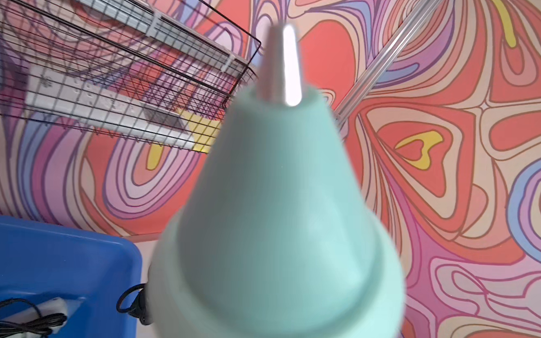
What's the depth of the spot at (527, 331) in this frame? (Unit: inches)
=> roughly 21 in
Say the depth of the spot at (524, 174). (Unit: inches)
=> roughly 22 in
What depth would a depth sensor at the camera report for the spot at (114, 270)? (Unit: inches)
=> roughly 19 in
How far from the camera would you say the spot at (471, 16) is? (Unit: inches)
=> roughly 25 in
